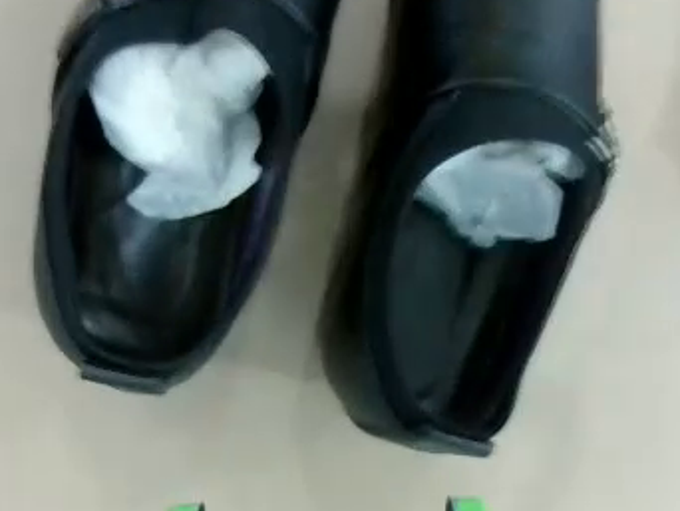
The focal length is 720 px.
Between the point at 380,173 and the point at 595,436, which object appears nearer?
the point at 380,173

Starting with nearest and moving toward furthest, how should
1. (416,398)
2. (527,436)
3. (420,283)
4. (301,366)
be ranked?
1. (416,398)
2. (420,283)
3. (301,366)
4. (527,436)

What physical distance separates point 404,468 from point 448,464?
0.87 inches

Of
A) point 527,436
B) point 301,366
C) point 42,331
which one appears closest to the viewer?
point 42,331

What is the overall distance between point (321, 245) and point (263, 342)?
0.048 m

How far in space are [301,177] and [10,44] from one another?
0.131 m

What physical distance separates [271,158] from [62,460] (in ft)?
0.576

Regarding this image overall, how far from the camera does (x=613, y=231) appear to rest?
328mm

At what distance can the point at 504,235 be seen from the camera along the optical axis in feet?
0.818

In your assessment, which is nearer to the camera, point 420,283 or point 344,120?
point 420,283

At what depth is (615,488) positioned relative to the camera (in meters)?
0.355

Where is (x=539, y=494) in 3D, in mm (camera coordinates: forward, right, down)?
(345, 103, 120)

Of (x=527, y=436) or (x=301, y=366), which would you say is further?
(x=527, y=436)

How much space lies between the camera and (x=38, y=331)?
0.922ft

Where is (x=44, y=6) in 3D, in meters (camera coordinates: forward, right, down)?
(0.261, -0.116, -0.102)

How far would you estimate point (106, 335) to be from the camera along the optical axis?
0.205 meters

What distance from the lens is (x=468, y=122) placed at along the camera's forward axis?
0.209 m

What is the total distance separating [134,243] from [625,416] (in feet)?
0.861

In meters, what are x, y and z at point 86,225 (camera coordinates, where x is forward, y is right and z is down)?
(0.216, -0.079, -0.010)

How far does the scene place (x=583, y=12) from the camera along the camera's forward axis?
9.76 inches

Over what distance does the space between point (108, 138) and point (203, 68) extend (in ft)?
0.134

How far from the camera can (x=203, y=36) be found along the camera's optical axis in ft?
0.614

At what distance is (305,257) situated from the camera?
300mm
